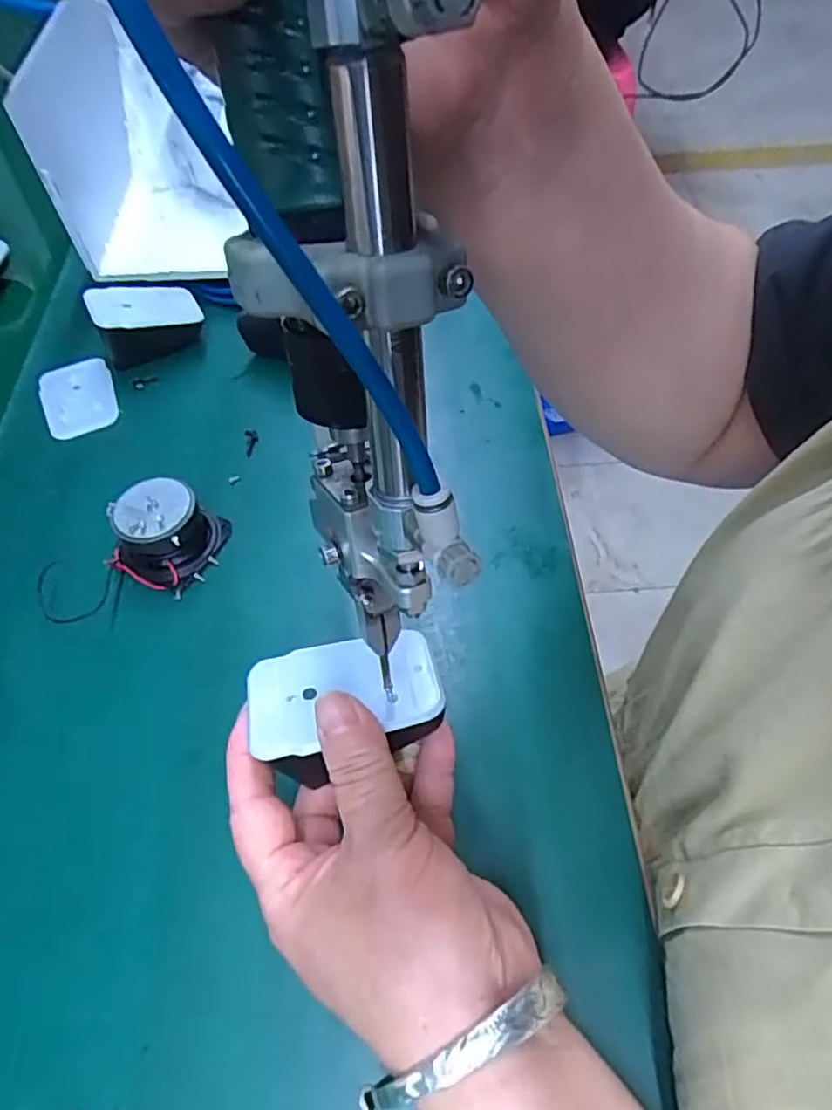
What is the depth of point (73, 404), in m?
0.45
